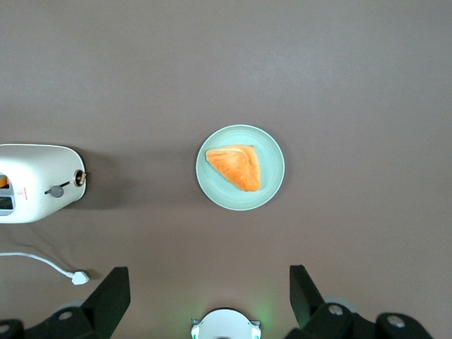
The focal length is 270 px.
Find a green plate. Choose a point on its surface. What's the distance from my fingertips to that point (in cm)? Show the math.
Where the fingertips would meet: at (212, 263), depth ≈ 15.5 cm
Green plate: at (220, 191), depth ≈ 63.9 cm
Ahead = object depth - fingertip depth = 63.9 - 15.5 = 48.4 cm
Right of the fingertips ≈ -1.0 cm
Down from the fingertips ≈ -0.4 cm
Straight-line distance = √(ahead² + right² + down²) = √(48.4² + (-1.0)² + (-0.4)²) = 48.4 cm
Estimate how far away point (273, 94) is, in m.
0.597
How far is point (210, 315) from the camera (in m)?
0.718
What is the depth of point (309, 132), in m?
0.613
